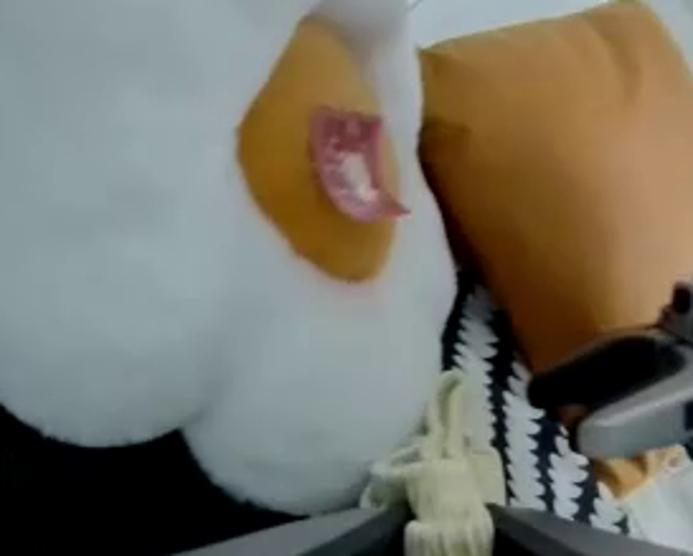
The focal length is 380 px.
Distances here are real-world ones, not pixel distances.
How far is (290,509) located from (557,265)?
0.278 metres

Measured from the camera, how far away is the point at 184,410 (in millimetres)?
114

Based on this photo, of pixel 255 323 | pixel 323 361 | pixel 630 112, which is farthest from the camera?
pixel 630 112

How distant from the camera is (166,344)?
0.099 metres

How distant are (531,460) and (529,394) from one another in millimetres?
110

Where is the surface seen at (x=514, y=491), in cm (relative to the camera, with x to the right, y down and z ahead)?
(12.0, 16.0, 24.1)

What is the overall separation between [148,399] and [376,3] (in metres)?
0.186

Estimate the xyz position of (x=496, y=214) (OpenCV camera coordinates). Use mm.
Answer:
(123, -56, 305)

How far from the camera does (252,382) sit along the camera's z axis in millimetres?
126

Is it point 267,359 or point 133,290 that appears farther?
point 267,359

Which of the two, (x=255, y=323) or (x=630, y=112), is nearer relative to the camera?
(x=255, y=323)

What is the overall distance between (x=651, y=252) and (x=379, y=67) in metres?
0.286

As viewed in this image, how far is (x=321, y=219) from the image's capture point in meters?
0.153

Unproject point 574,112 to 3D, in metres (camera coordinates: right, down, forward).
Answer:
(0.191, -0.151, 0.287)

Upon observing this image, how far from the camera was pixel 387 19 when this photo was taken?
7.10 inches

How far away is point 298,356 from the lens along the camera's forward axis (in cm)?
13.8

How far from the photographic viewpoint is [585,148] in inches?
11.26

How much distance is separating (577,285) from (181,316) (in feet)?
1.020

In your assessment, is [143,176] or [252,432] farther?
[252,432]

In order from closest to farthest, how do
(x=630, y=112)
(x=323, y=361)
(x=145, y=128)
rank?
(x=145, y=128)
(x=323, y=361)
(x=630, y=112)

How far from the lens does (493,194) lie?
303 millimetres

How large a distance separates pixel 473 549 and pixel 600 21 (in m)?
0.479

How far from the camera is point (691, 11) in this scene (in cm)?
223.6
